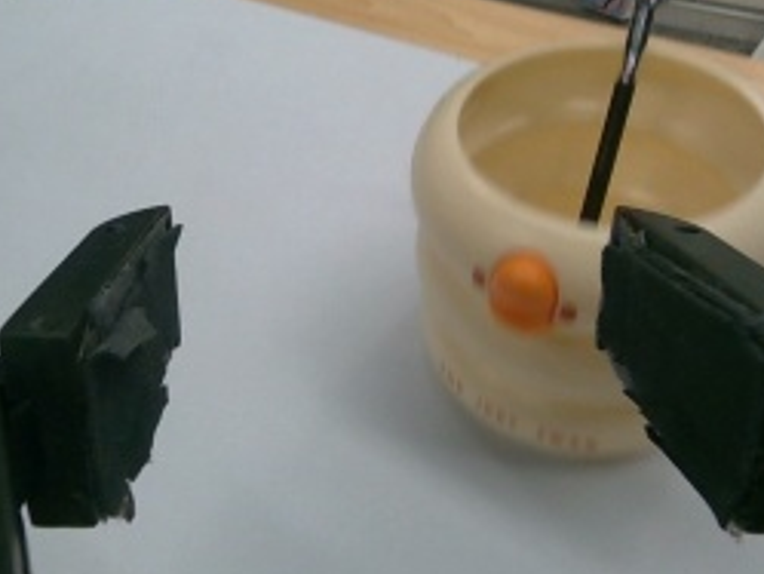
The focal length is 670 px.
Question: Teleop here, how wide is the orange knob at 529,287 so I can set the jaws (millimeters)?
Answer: I'd say 16 mm.

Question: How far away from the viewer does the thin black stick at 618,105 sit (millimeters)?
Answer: Close to 203 mm.

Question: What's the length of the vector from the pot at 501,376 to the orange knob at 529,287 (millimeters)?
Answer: The distance is about 49 mm.

